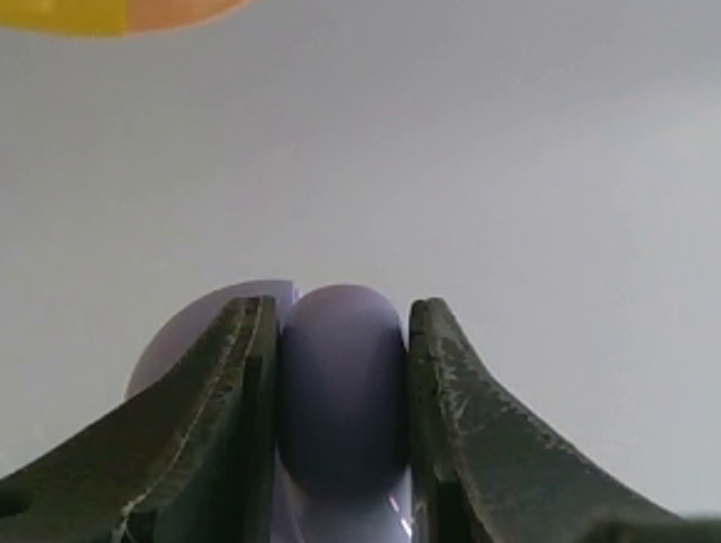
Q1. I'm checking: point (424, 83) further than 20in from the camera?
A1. yes

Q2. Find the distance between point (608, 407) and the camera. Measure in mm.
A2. 844mm

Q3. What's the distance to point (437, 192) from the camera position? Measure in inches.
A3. 31.6in

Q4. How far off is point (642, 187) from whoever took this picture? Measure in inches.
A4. 33.4in

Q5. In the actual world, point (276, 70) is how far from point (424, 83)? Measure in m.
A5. 0.126m

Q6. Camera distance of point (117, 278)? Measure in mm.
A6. 747mm

